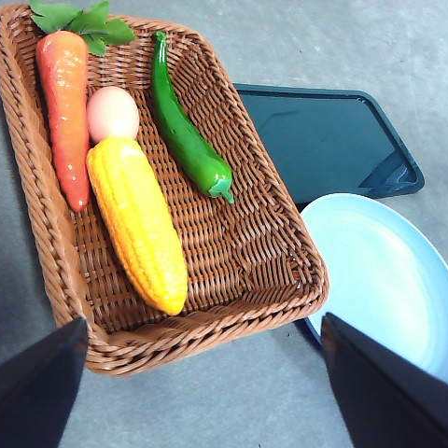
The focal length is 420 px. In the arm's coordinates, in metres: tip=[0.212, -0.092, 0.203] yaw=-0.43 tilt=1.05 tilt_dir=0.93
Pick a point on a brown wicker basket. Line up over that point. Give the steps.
Brown wicker basket: at (273, 253)
Where the gripper would land: (102, 445)
Offset right in the image ~ 0.110 m
Offset up in the image ~ 0.139 m
Image right, in the arm's axes = (cos(yaw), sin(yaw)) = (cos(-0.43), sin(-0.43)) = (0.909, -0.417)
Image up, in the arm's axes = (-sin(yaw), cos(yaw)) = (0.417, 0.909)
Move = offset right * image right + offset up * image up = 0.110 * (0.909, -0.417) + 0.139 * (0.417, 0.909) = (0.158, 0.080) m
Goal = tip + move = (0.212, -0.092) + (0.158, 0.080) = (0.370, -0.012) m
Length of the move = sqrt(0.158**2 + 0.080**2) = 0.177 m
Lined up to begin with (within 0.02 m)? 0.177 >= 0.02, so no
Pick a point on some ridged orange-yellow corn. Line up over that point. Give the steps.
Ridged orange-yellow corn: at (137, 221)
Where the gripper would land: (102, 445)
Offset right in the image ~ -0.006 m, ignoring height (the point only appears right of the landing spot because of the viewpoint)
Offset up in the image ~ 0.125 m
Image right, in the arm's axes = (cos(yaw), sin(yaw)) = (cos(-0.43), sin(-0.43)) = (0.909, -0.417)
Image up, in the arm's axes = (-sin(yaw), cos(yaw)) = (0.417, 0.909)
Move = offset right * image right + offset up * image up = -0.006 * (0.909, -0.417) + 0.125 * (0.417, 0.909) = (0.047, 0.116) m
Goal = tip + move = (0.212, -0.092) + (0.047, 0.116) = (0.259, 0.024) m
Length of the move = sqrt(0.047**2 + 0.116**2) = 0.125 m
Lined up to begin with (within 0.02 m)? 0.125 >= 0.02, so no
